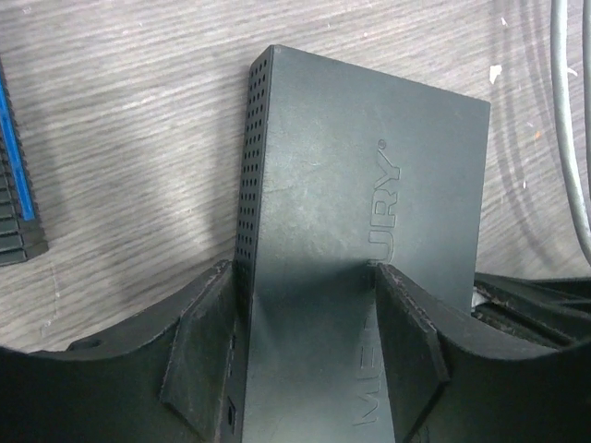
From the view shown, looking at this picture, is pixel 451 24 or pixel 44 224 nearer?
pixel 44 224

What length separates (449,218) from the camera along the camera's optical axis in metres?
0.160

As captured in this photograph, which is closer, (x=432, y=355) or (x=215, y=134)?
(x=432, y=355)

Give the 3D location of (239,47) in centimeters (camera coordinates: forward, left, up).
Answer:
(14.9, 2.1, 6.5)

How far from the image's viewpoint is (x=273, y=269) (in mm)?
132

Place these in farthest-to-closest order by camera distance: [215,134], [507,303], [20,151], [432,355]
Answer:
[507,303] > [215,134] > [20,151] > [432,355]

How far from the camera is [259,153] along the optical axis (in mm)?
133

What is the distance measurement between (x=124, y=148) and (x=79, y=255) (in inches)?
1.50

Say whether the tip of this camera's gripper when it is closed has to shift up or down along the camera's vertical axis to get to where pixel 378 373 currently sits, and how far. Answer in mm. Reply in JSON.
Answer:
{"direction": "down", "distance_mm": 39}

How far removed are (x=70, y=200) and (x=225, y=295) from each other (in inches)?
2.31

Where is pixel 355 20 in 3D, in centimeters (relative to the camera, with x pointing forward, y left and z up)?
(16.7, -2.6, 8.5)

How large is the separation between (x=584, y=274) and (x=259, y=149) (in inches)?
9.06

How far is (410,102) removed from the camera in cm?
15.0

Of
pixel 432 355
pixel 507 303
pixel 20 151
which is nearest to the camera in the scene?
pixel 432 355

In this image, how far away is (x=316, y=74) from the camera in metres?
0.135

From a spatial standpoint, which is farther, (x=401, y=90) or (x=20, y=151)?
(x=401, y=90)

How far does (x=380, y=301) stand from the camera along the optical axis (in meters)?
0.135

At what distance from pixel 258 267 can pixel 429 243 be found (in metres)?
0.071

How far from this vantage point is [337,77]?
0.451ft

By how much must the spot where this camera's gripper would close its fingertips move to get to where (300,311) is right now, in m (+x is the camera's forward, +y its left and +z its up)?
(-0.012, 0.002, -0.012)

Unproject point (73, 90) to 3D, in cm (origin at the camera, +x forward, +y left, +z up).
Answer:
(12.9, 7.1, 4.2)

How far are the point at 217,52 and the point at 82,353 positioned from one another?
0.117 metres

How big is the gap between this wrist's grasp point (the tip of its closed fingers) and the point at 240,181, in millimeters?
42

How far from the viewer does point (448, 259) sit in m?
0.161

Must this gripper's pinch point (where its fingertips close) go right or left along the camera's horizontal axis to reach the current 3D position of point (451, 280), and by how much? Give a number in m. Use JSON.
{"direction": "right", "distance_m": 0.061}

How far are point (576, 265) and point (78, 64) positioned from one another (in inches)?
10.96

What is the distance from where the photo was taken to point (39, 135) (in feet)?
0.415
